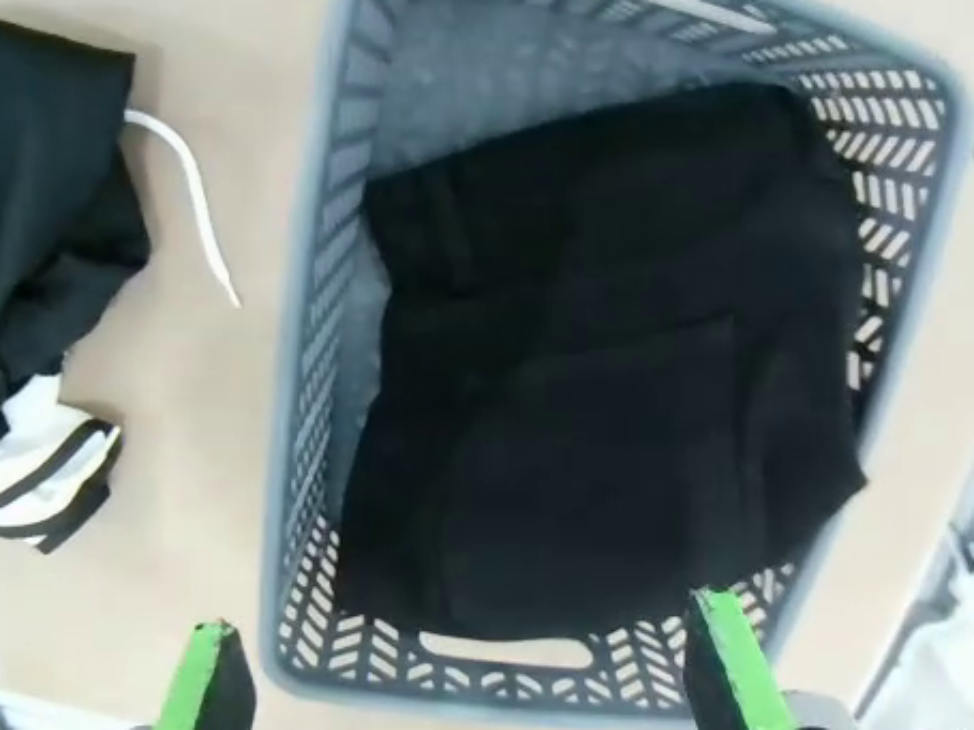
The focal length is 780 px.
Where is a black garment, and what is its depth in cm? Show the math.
Location: (611, 427)
Opposite edges: (595, 111), (600, 629)
Size in pixels = √((600 - 595)² + (629 - 111)²) = 518 px
Physical size ≈ 21.5 cm
Distance = focal length × physical size / size in pixels = 780 × 21.5 / 518 = 32.4 cm
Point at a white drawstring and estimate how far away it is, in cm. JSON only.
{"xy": [195, 180], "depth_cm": 33.7}
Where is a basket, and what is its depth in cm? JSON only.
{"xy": [476, 26], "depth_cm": 31.6}
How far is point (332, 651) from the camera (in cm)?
33.1
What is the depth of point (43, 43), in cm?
25.7
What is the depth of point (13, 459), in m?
0.347
